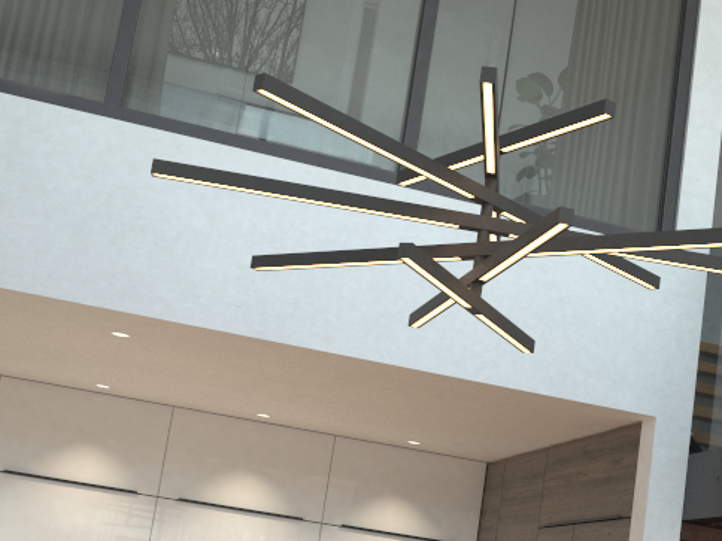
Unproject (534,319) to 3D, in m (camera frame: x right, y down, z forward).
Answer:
(0.68, 0.19, 5.18)

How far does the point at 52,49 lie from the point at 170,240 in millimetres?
827

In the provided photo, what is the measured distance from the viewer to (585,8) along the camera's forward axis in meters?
5.60

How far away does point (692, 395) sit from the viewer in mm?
5269

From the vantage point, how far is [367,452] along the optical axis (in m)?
7.03

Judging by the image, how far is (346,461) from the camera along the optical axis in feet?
23.0

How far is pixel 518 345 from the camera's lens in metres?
2.57

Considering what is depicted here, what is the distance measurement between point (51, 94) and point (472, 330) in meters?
1.78

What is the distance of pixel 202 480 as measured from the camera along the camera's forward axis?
22.3 feet

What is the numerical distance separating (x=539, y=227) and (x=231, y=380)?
3940mm

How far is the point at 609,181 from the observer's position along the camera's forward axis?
5.45 meters

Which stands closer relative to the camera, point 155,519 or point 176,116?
point 176,116

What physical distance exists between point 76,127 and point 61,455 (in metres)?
2.31

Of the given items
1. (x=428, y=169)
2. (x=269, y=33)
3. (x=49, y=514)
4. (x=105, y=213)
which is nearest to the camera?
(x=428, y=169)

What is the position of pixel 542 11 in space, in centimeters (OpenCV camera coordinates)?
(75, -107, 555)

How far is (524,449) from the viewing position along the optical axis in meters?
6.54

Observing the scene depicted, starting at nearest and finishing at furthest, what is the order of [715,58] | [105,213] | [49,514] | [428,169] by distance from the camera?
1. [428,169]
2. [105,213]
3. [715,58]
4. [49,514]

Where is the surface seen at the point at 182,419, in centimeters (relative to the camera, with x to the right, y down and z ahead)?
(-92, 77, 685)

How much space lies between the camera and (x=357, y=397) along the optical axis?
19.0ft

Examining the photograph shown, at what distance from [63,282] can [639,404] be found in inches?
88.8

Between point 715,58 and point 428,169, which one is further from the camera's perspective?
point 715,58

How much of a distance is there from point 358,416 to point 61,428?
154cm

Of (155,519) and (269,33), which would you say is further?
(155,519)
